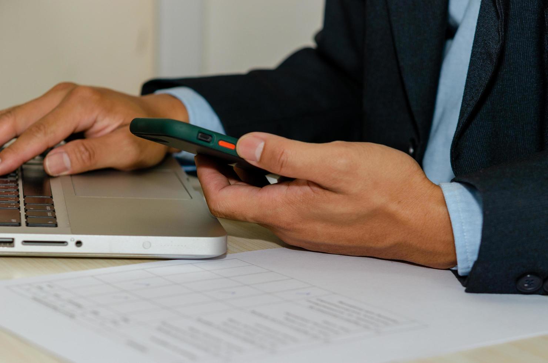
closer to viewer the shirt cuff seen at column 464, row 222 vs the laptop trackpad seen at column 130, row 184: shirt cuff
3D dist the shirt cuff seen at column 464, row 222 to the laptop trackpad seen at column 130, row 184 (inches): 9.9
